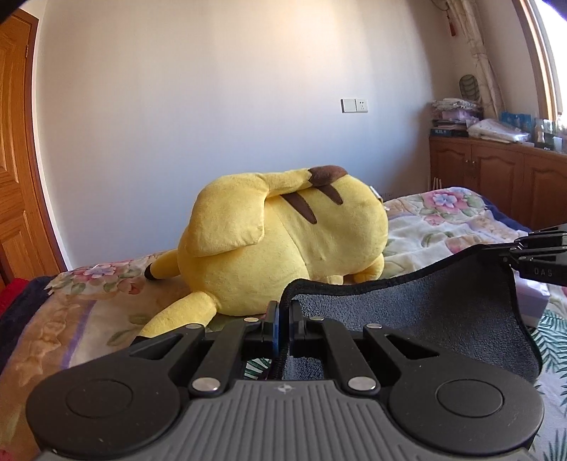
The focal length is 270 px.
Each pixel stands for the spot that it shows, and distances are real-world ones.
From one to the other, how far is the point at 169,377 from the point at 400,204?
0.85m

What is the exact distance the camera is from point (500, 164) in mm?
1015

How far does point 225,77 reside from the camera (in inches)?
45.48

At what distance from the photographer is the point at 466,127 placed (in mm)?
1218

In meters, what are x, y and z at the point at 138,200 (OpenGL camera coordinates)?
(-0.815, 0.250, -1.278)

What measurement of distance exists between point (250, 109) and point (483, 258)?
1.33 meters

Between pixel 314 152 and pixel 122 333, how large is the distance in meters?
1.32

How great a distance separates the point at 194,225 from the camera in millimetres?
355

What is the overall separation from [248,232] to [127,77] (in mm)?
1347

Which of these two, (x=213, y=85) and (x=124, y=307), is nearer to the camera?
(x=124, y=307)

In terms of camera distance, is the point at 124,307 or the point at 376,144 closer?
the point at 124,307

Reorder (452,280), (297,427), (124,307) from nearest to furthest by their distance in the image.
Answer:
(297,427)
(452,280)
(124,307)

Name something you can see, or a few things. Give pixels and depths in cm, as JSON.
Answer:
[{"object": "wooden cabinet", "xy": [496, 177], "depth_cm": 107.0}, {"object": "floral bedspread", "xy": [442, 220], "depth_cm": 69.5}, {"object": "yellow plush toy", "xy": [283, 241], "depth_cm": 41.4}, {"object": "grey-blue towel", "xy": [425, 312], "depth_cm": 20.2}]

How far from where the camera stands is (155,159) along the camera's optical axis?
4.011 feet

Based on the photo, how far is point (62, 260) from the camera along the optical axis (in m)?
1.18

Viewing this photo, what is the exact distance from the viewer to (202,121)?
3.992 feet

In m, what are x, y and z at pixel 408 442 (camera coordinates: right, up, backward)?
(0.025, -0.040, -0.038)

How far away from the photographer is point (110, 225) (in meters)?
1.28
